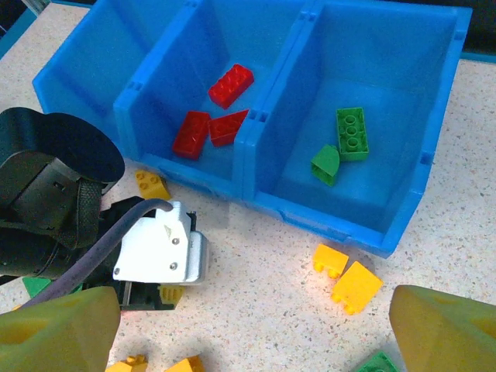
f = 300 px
Q: If this photo were printed as a transparency, would the green lego at 353,147 appear on the left or right when viewed face-up?
A: right
Q: Loading items starting from the right side of the image, is the red lego at 236,80 loaded before or after the green lego at 353,147?
A: after
Q: A horizontal line sweeps down the photo from the top edge. Which of the red lego at 236,80 or the green lego at 353,147 does it touch first?
A: the red lego
Q: Sweeping upward from the bottom border of the picture, would the green lego at 353,147 be reached after the red lego at 236,80?
A: no
